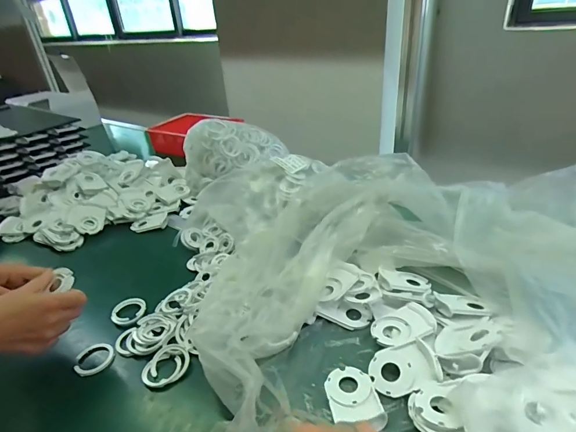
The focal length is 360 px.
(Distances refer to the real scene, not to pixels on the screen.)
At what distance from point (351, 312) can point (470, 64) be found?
1.669m

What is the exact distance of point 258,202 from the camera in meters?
0.717

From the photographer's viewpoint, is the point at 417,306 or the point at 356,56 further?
the point at 356,56

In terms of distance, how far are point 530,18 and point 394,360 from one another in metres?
1.676

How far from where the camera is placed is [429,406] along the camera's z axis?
0.397m

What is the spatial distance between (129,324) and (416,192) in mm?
520

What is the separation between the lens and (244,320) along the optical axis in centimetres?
53.6

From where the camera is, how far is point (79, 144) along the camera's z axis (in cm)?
121.1

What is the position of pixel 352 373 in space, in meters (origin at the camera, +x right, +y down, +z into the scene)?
(0.082, 0.201, 0.463)

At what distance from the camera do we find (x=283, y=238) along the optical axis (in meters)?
0.666

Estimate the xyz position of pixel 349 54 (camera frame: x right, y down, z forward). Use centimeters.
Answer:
(36.6, -96.2, 217.1)

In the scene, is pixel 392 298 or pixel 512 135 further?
pixel 512 135

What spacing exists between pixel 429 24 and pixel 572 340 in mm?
1594

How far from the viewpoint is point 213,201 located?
749 mm

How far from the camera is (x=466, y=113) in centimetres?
187.0

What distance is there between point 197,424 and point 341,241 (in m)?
0.320

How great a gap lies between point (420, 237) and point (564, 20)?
5.015ft

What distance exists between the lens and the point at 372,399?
43.0cm

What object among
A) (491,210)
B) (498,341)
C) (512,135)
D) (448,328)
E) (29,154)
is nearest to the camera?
(498,341)

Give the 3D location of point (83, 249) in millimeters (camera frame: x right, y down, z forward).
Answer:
(-455, 76, 808)

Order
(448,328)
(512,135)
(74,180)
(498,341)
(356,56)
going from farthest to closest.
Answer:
(356,56)
(512,135)
(74,180)
(448,328)
(498,341)

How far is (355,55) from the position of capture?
7.128 ft

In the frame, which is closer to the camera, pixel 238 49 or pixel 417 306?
pixel 417 306
